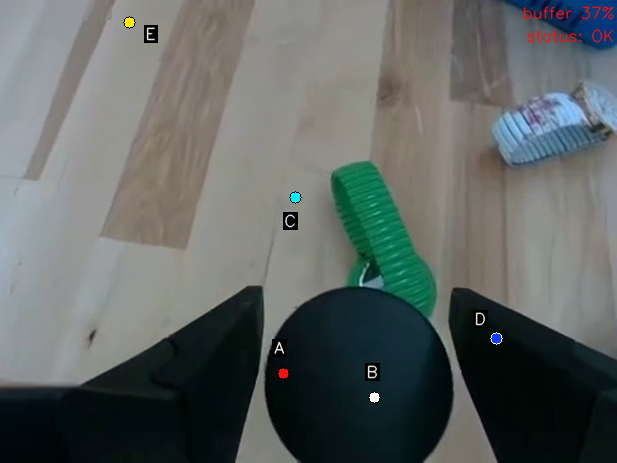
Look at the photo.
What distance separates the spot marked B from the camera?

Approx. 0.097 m

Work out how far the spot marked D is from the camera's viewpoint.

Approx. 0.081 m

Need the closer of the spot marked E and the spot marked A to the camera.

The spot marked A

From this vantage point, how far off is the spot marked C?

Approx. 0.226 m

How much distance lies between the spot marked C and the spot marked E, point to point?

Approx. 0.165 m

